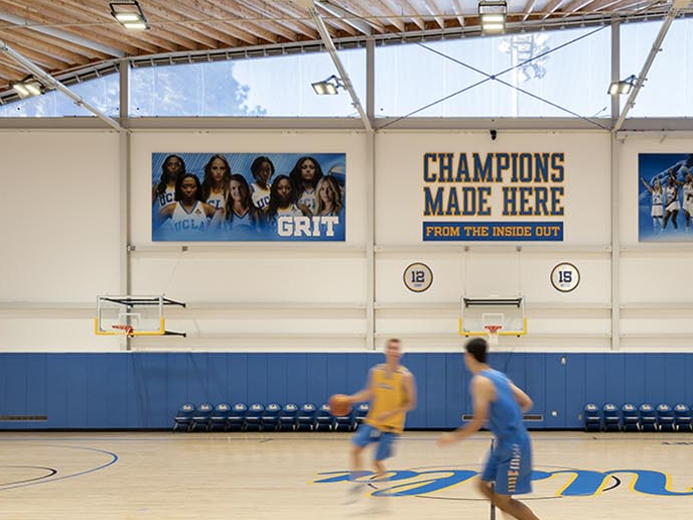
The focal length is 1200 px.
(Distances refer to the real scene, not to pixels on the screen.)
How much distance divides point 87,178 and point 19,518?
60.4ft

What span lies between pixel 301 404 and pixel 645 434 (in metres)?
8.04

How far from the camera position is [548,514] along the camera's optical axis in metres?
12.0

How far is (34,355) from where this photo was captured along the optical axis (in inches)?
1173

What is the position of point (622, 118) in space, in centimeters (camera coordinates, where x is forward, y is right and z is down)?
(2730, 646, -330)

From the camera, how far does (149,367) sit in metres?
29.6

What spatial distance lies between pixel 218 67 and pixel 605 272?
10.6 meters

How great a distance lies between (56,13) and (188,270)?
24.3ft

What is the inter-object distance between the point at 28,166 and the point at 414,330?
402 inches

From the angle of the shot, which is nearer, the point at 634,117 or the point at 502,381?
the point at 502,381

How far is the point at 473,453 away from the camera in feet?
69.4

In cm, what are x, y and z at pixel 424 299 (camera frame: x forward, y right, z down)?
(2890, 191, 93)

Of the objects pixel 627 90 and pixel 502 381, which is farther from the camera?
pixel 627 90

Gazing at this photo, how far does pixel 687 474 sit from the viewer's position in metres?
16.7

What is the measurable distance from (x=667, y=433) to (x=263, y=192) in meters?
11.1

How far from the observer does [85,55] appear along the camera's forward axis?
2843 centimetres

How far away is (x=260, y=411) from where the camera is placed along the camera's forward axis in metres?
29.0

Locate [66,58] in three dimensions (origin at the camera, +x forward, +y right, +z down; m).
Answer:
(28.55, -6.53, -4.76)

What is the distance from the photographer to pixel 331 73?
1135 inches

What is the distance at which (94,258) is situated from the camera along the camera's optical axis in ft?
97.7
